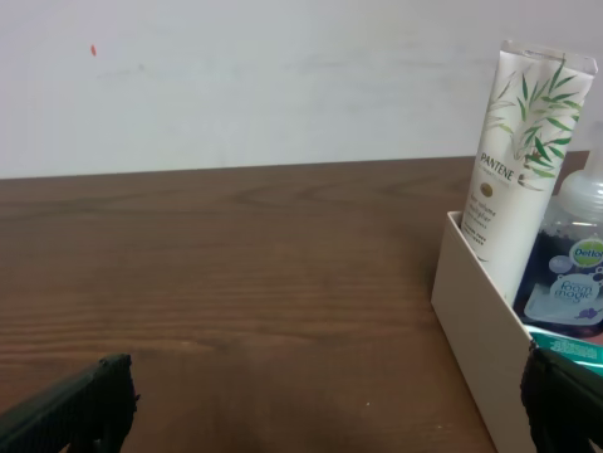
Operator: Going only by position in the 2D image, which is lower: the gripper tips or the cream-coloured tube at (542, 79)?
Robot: The gripper tips.
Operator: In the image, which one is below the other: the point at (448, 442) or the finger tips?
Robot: The point at (448, 442).
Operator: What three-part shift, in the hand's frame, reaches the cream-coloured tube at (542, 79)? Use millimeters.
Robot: Right 121 millimeters, then up 47 millimeters, then forward 163 millimeters.
